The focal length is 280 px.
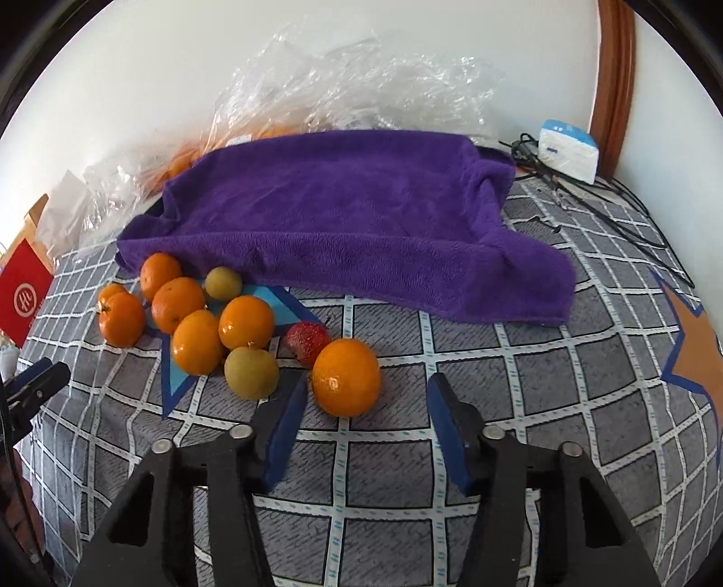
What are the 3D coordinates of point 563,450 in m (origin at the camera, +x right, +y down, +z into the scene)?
(0.059, 0.043, 0.060)

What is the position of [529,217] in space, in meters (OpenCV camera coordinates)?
(0.140, -0.077, 0.201)

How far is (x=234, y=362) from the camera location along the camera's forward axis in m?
0.119

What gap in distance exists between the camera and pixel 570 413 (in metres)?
0.107

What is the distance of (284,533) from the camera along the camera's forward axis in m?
0.086

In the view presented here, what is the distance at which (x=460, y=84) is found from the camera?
260mm

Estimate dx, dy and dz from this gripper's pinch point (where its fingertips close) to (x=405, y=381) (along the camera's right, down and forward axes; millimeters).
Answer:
(17, -1, 2)

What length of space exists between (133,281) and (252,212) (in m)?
0.138

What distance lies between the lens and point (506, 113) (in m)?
0.346

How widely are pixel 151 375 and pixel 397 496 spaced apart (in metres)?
0.161

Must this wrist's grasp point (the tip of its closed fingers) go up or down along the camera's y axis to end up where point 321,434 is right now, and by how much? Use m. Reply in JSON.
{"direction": "down", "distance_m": 0.021}

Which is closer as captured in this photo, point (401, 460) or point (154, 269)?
point (401, 460)

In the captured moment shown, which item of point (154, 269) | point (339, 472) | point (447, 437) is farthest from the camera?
point (154, 269)

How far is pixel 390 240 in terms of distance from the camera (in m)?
0.139

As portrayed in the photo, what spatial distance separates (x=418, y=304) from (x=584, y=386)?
0.353 feet

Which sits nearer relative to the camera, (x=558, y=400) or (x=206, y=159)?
(x=558, y=400)

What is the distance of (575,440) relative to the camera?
98mm

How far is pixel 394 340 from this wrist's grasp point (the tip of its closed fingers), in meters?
0.029

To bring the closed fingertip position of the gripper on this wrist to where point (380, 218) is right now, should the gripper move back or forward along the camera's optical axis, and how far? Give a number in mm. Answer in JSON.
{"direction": "forward", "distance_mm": 72}

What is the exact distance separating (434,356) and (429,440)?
0.141 feet

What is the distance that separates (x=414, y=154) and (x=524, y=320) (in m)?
0.213

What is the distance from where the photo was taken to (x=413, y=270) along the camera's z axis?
14.3cm

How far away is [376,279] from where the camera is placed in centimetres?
15.3

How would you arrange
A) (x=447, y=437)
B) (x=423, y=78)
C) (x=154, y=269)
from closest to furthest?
1. (x=447, y=437)
2. (x=154, y=269)
3. (x=423, y=78)

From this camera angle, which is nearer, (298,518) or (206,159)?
(298,518)

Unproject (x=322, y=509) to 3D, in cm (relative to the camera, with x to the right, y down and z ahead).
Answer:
(-1.8, 8.5, 9.4)

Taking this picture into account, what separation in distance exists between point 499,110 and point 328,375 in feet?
1.622
